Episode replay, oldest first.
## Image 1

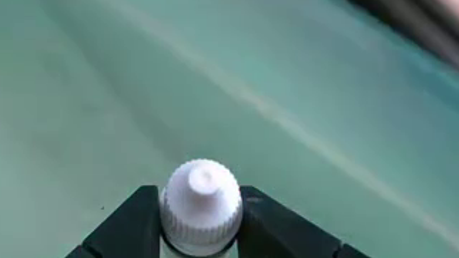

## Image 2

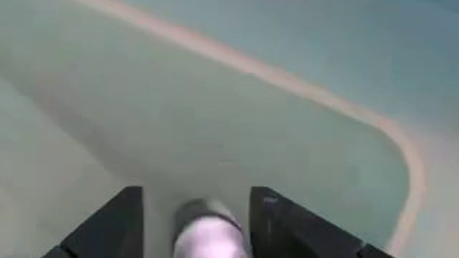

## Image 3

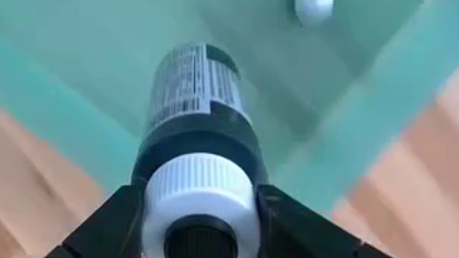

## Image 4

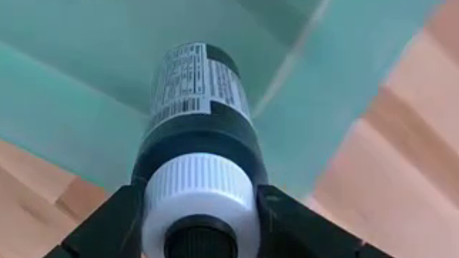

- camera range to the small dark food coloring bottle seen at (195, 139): 10.9 cm.
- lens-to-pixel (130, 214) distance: 8.7 cm.
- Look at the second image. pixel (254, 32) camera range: 14.7 cm.
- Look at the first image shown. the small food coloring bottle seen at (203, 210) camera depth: 8.8 cm.
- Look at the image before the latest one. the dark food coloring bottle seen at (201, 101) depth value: 12.4 cm.
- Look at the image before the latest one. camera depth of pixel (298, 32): 26.2 cm.
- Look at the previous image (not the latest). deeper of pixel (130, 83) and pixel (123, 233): Pixel (130, 83).
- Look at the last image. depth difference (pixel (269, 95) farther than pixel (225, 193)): 12.3 cm.
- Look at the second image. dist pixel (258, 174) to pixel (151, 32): 5.5 cm.
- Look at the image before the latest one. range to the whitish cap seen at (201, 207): 9.5 cm.
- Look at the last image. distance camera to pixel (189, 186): 9.5 cm.
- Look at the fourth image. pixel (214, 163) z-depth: 10.2 cm.
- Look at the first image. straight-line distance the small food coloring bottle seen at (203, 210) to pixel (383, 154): 11.7 cm.
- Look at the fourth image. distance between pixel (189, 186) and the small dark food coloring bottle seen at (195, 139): 1.6 cm.
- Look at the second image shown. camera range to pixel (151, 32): 14.4 cm.
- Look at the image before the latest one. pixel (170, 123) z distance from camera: 11.6 cm.
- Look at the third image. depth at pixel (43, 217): 27.9 cm.
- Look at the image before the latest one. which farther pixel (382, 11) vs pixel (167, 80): Pixel (382, 11).
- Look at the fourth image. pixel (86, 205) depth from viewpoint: 22.8 cm.
